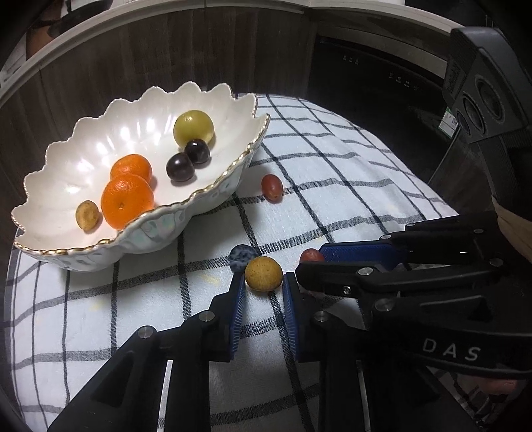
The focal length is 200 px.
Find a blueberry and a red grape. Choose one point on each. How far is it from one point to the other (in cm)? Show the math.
Blueberry: pixel (243, 259), depth ~ 13.5 cm
Red grape: pixel (272, 187), depth ~ 17.8 cm
Difference across the image ~ 6.1 cm
Depth difference = 17.8 - 13.5 = 4.3 cm
Distance = sqrt(difference across the image**2 + depth difference**2) = sqrt(6.1**2 + 4.3**2) = 7.5 cm
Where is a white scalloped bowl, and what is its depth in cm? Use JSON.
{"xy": [213, 191], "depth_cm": 11.0}
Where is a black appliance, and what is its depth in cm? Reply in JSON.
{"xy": [366, 83], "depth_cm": 43.3}
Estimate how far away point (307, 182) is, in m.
0.200
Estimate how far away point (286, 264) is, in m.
0.148
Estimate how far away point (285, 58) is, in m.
0.569
